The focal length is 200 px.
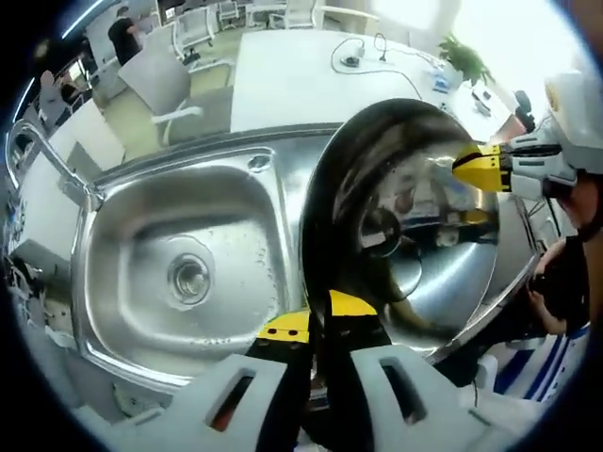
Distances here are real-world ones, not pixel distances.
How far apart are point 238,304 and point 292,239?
196mm

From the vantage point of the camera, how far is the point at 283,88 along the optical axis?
0.481m

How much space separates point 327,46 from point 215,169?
0.873 metres

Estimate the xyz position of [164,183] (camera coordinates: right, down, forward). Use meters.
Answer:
(-0.260, -0.059, 0.290)

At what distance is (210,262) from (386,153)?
37.9 cm

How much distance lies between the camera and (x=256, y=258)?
37.2 centimetres

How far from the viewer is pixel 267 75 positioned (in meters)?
0.515

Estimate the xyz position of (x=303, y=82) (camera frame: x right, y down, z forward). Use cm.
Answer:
(-1.2, -40.2, 50.4)

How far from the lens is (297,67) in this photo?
55.6 centimetres

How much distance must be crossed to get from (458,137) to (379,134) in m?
0.078

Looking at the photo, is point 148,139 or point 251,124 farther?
point 148,139

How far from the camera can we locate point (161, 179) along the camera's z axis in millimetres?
289

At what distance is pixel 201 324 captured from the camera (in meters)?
0.313

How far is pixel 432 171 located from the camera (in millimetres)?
147

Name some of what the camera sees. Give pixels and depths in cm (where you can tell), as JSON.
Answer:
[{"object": "large steel bowl", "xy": [415, 235]}, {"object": "curved faucet", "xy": [43, 151]}, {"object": "sink basin", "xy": [179, 253], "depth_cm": 36.9}]

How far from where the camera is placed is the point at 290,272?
0.240 meters

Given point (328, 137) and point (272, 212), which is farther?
point (328, 137)

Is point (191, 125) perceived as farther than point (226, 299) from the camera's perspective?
Yes
